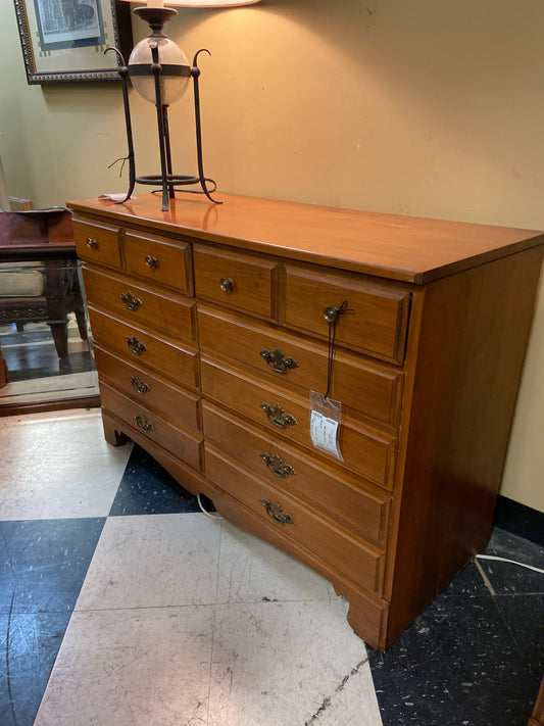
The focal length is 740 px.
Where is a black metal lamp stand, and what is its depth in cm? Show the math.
Location: (162, 111)
Opposite edges: (148, 7), (168, 207)
Apparent span = √((168 − 148)² + (207 − 7)²) = 201 px
Actual span ≈ 50.3 cm
Depth = focal length × actual span / apparent span = 740 × 50.3 / 201 = 185.2 cm
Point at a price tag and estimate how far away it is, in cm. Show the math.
Location: (325, 433)
Opposite edges: (313, 410), (337, 457)
Apparent span = √((337 − 313)² + (457 − 410)²) = 53 px
Actual span ≈ 10.6 cm
Depth = focal length × actual span / apparent span = 740 × 10.6 / 53 = 148.0 cm
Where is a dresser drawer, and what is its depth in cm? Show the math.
Location: (304, 364)
Opposite edges: (198, 323), (400, 400)
Apparent span = √((400 − 198)² + (400 − 323)²) = 216 px
Actual span ≈ 44.0 cm
Depth = focal length × actual span / apparent span = 740 × 44.0 / 216 = 150.7 cm
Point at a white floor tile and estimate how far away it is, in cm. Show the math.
Location: (153, 563)
Opposite edges: (85, 580), (218, 546)
Apparent span = √((218 − 85)² + (580 − 546)²) = 137 px
Actual span ≈ 34.7 cm
Depth = focal length × actual span / apparent span = 740 × 34.7 / 137 = 187.4 cm
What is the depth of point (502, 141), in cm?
163.0
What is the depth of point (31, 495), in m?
2.129
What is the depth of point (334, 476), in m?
1.547
